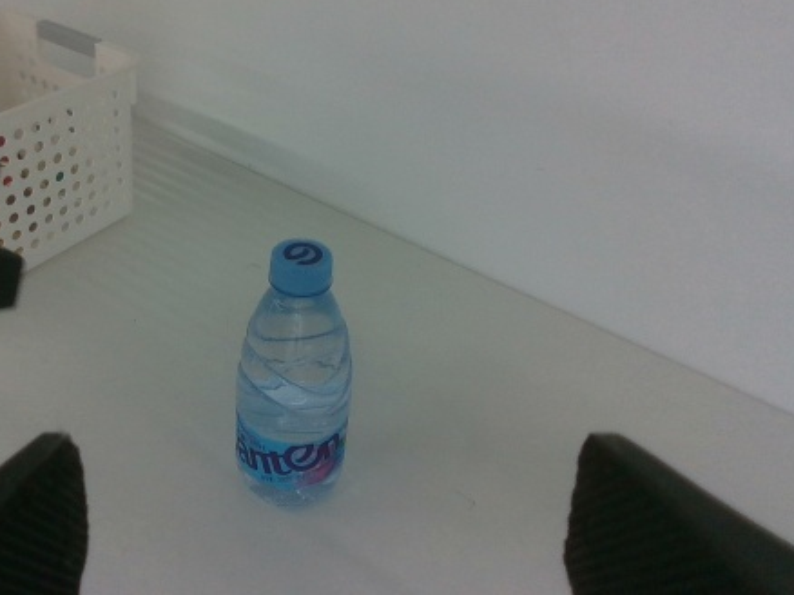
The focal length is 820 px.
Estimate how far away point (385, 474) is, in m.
0.51
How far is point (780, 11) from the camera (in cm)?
45.7
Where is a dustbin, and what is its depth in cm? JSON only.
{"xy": [55, 115], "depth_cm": 61.3}
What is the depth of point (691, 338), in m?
0.58
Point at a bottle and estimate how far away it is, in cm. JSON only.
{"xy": [294, 380], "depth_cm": 41.7}
